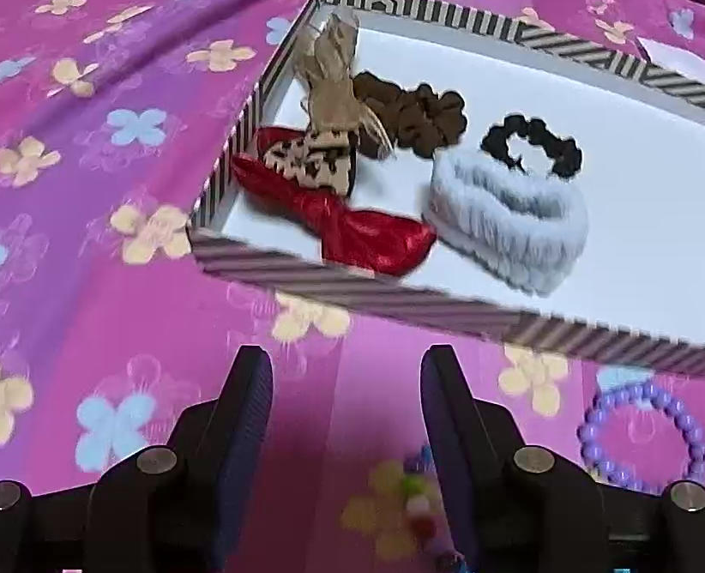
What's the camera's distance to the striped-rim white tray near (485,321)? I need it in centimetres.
22.5
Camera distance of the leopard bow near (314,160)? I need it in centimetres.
24.1
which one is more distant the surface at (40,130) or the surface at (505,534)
surface at (40,130)
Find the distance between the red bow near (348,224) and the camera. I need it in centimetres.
24.1
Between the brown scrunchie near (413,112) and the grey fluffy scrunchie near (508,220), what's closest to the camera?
grey fluffy scrunchie
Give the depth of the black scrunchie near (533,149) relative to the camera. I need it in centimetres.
30.7
